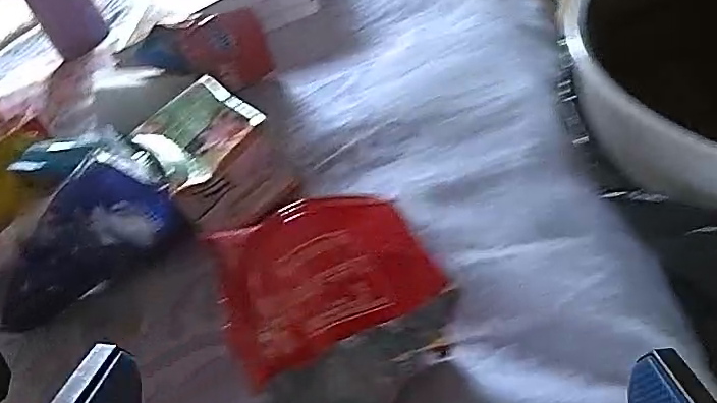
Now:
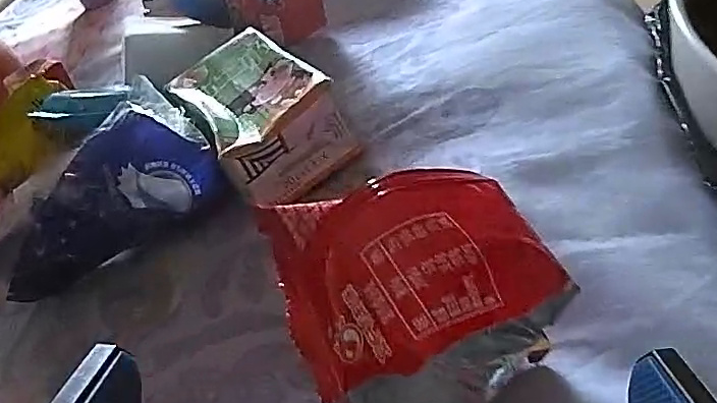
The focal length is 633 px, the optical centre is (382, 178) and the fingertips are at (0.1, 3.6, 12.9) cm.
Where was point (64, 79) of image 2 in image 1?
[43, 131]
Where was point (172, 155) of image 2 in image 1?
[134, 196]
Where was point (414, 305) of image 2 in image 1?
[312, 308]
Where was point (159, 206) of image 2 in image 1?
[124, 241]
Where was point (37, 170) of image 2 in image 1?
[19, 215]
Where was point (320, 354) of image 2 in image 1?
[248, 356]
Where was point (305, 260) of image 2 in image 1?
[236, 278]
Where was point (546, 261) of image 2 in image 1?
[434, 268]
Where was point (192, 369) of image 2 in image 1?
[160, 383]
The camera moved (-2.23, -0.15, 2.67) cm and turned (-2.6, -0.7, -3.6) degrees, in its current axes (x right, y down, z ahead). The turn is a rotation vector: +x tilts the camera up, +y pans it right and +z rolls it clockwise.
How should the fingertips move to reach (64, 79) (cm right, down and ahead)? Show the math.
In image 1: (43, 131)
Lens distortion: too large to triangulate
Depth by eye ≈ 30.5 cm
Right of the camera ≈ -17.0 cm
Down from the camera ≈ -5.3 cm
Offset = (right, down, depth) - fingertips = (-17.0, -5.3, 30.5) - (0.1, 3.6, 12.9) = (-17.1, -8.9, 17.6) cm
Between the fingers? no
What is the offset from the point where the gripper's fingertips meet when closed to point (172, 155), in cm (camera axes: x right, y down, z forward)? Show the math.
In image 1: (134, 196)
Lens distortion: too large to triangulate
Depth by eye ≈ 21.4 cm
Right of the camera ≈ -7.4 cm
Down from the camera ≈ -0.8 cm
Offset = (right, down, depth) - fingertips = (-7.4, -0.8, 21.4) - (0.1, 3.6, 12.9) = (-7.5, -4.4, 8.5) cm
Between the fingers? no
